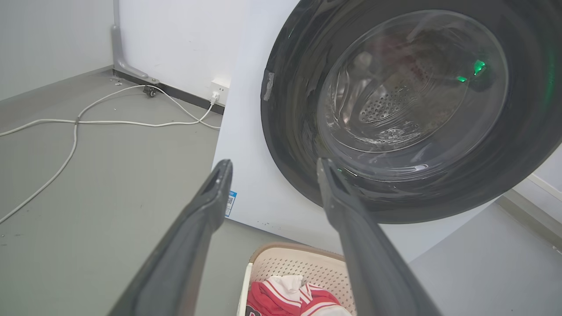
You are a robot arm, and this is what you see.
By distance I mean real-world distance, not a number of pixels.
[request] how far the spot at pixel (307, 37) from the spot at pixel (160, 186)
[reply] About 24.5 inches
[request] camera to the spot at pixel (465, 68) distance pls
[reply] About 13.8 inches
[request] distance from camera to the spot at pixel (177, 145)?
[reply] About 33.8 inches
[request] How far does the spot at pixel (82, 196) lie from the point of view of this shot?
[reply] About 22.5 inches
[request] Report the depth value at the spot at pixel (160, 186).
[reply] About 26.7 inches
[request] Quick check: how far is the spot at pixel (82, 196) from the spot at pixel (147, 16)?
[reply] About 31.5 inches
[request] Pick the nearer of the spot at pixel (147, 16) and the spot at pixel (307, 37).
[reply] The spot at pixel (307, 37)
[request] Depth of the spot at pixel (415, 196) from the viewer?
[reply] About 17.7 inches
